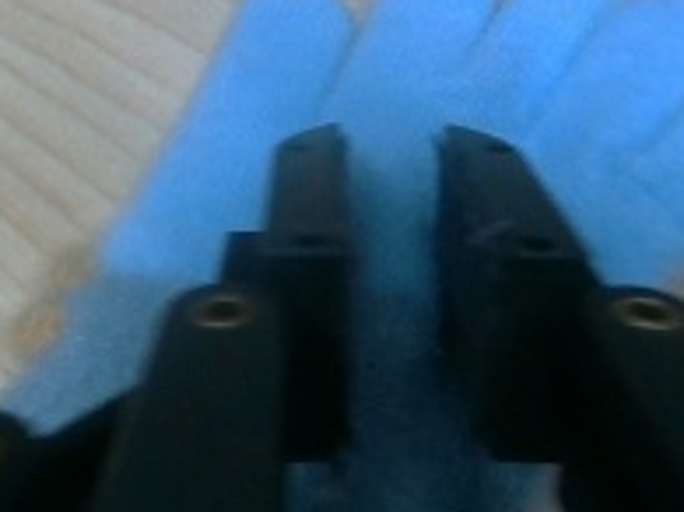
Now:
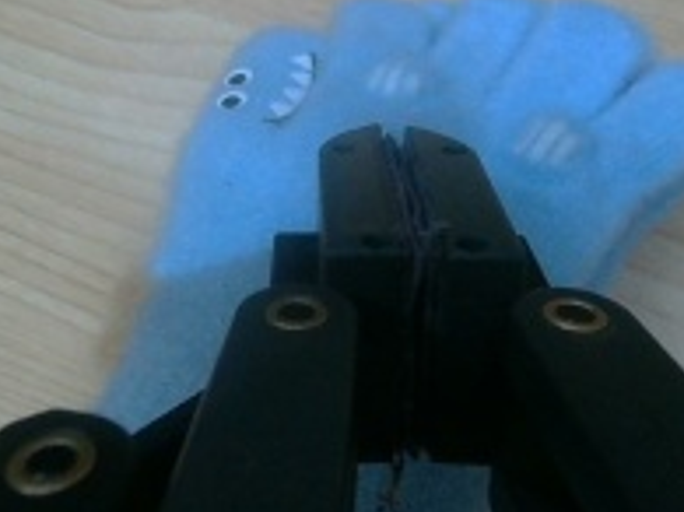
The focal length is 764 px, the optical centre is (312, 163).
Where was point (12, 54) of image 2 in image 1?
out of view
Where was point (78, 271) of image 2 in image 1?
out of view
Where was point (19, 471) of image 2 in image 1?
on the gripper
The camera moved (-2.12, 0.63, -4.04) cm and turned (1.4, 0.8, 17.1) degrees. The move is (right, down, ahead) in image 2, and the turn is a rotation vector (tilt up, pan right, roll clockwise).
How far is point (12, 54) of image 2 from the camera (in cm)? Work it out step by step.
Match in image 1: out of view, so can't triangulate
Depth ~ 19.2 cm
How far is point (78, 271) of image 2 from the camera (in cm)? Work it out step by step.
Match in image 1: out of view, so can't triangulate
Depth ~ 15.9 cm
